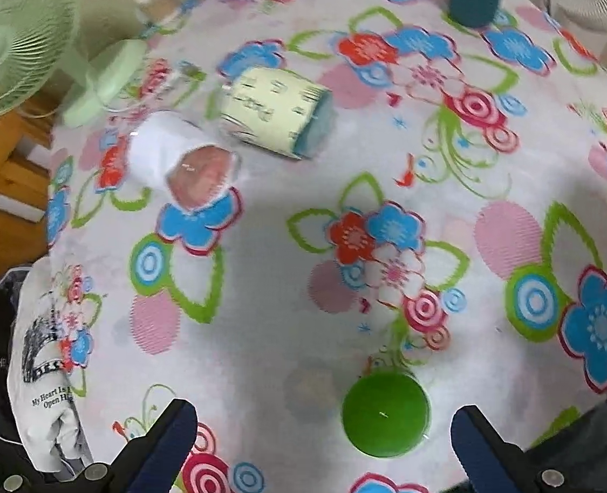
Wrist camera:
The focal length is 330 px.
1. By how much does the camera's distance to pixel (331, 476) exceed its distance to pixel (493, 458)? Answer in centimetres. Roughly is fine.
12 centimeters
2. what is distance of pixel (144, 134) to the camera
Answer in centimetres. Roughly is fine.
23 centimeters
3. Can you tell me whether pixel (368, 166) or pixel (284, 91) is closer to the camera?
pixel (284, 91)
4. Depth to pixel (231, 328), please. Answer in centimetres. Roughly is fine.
24 centimeters
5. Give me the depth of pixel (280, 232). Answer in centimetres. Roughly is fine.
25 centimeters
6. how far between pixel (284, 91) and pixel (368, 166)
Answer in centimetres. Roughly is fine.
9 centimeters
